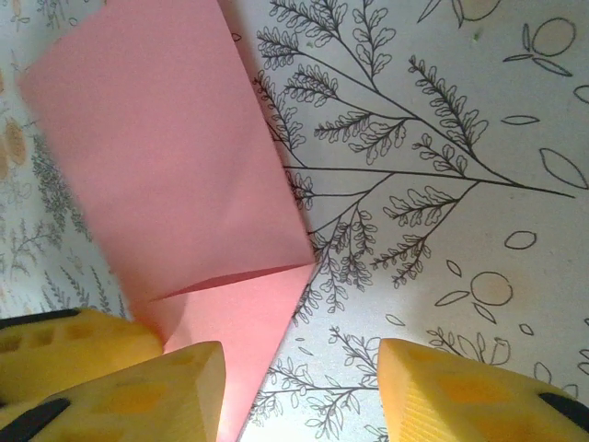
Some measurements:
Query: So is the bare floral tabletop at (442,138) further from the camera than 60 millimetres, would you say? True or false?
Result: True
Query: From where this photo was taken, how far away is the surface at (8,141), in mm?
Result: Approximately 234 millimetres.
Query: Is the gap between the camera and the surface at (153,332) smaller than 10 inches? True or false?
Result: True
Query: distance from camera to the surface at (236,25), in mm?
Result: Around 111 millimetres.
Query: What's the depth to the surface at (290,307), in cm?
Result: Its depth is about 12.4 centimetres.
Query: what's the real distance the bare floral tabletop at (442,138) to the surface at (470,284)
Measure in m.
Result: My estimate is 0.036 metres.
